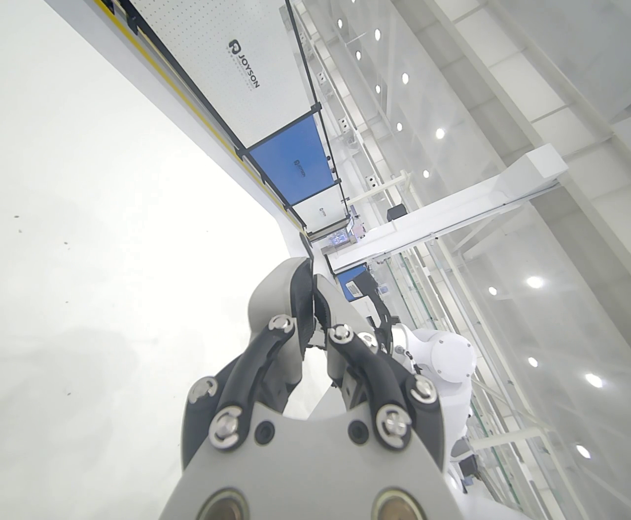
- i need the depth for the point at (495,484)
(a) 4.19 m (b) 8.61 m
- a
- For this image, determine the depth of the point at (543,349).
(a) 3.71 m (b) 2.11 m (c) 6.52 m
- a
- Please report the distance between the lens and the point at (188,44).
(a) 14.32 m (b) 6.51 m (c) 2.96 m (d) 1.35 m
- d
- How far are the point at (240,121) and the point at (127,241) from each other?
(a) 4.10 m (b) 2.14 m
- b
- the point at (127,241) vs the point at (331,176), which is further away
(a) the point at (127,241) (b) the point at (331,176)
- b
